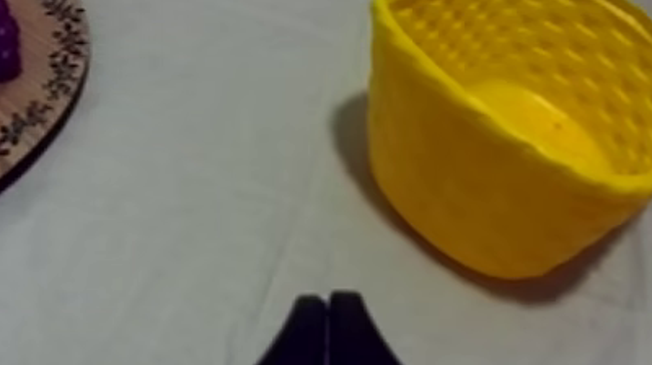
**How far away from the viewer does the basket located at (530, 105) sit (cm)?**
45.8 centimetres

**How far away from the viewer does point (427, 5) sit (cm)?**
36.0 centimetres

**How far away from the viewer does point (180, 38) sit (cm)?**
41.8 centimetres

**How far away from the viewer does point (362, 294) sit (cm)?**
31.5 centimetres

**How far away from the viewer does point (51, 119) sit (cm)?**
32.9 centimetres

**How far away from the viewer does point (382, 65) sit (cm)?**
31.0 centimetres

